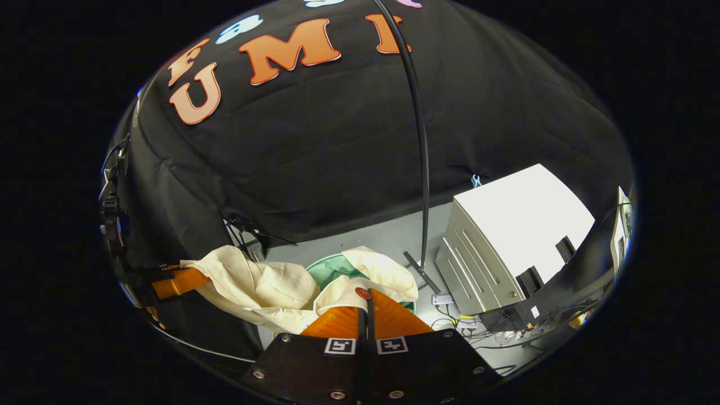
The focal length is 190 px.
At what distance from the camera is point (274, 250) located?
118.5 cm

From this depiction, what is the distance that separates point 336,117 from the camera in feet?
2.150

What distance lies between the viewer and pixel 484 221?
1.375ft

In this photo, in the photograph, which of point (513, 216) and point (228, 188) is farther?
point (228, 188)

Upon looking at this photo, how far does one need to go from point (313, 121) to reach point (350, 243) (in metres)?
0.822

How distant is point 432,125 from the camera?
2.498ft

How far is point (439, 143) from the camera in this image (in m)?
0.844

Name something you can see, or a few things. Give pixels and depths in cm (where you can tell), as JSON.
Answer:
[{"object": "thin black pole", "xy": [423, 141], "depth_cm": 32.5}, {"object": "white cabinet", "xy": [517, 236]}, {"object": "cream garment", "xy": [270, 287]}, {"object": "green laundry hamper", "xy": [332, 266], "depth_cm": 53.3}]

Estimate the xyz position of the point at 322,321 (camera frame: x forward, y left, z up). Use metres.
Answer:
(0.088, 0.025, -0.082)

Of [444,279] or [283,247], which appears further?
[283,247]

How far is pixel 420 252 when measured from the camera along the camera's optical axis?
3.143 ft

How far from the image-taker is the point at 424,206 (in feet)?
1.598

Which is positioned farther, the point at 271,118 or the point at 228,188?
the point at 228,188

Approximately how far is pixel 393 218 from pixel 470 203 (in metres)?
0.697

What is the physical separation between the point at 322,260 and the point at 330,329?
0.484 meters

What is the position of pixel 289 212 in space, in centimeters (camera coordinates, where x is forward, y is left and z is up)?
(96.2, 40.9, -3.8)

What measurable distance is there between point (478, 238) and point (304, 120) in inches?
31.35

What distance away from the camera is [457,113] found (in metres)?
0.723
